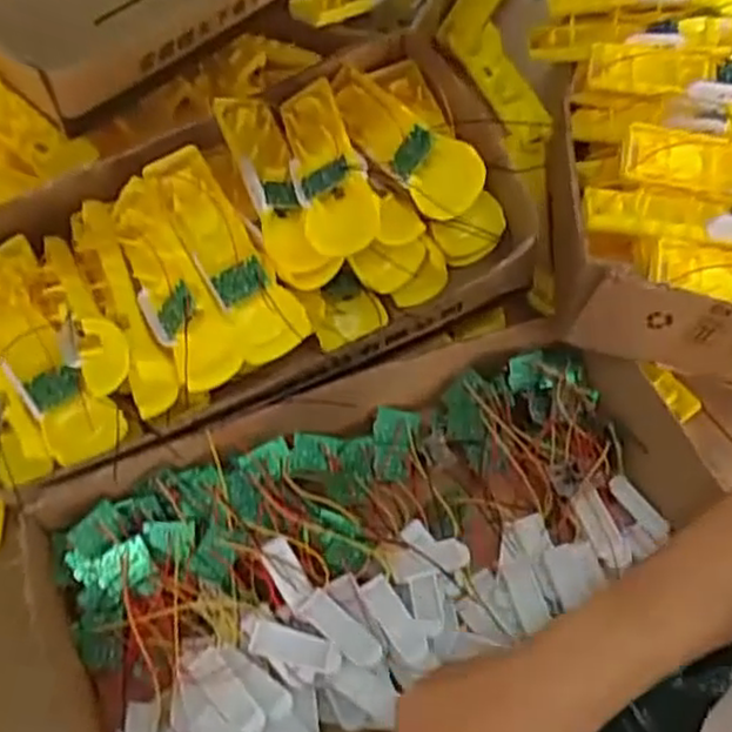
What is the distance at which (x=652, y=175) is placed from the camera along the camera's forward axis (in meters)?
0.60

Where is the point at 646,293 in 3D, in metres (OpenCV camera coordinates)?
(0.180, -0.047, 0.524)

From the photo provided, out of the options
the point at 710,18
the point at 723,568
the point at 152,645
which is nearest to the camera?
the point at 723,568

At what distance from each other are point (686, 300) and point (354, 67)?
295 millimetres

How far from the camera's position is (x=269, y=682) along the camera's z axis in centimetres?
48.8

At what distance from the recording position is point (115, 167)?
0.59 metres

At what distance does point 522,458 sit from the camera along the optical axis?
58.6cm

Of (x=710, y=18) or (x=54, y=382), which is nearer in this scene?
(x=54, y=382)

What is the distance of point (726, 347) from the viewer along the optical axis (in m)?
0.55

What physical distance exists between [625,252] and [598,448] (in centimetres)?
14.7

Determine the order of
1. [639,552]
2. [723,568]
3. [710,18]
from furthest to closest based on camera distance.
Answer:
[710,18], [639,552], [723,568]

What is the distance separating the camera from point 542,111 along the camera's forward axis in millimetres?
770

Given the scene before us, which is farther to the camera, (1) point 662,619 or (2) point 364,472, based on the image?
(2) point 364,472

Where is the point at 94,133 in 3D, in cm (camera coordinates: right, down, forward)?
(-22.4, -19.2, 66.0)

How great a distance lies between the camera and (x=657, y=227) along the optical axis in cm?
54.8

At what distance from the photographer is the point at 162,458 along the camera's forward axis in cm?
51.8

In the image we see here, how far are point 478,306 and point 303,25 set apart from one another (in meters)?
0.33

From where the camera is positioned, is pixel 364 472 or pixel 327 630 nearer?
pixel 327 630

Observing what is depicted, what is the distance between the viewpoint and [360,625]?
0.51 meters

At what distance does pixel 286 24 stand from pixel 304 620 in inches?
20.78

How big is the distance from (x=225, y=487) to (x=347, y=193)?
0.21 m

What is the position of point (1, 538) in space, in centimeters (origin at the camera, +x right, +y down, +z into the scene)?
(-26.7, 12.6, 57.5)

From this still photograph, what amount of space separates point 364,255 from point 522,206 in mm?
115
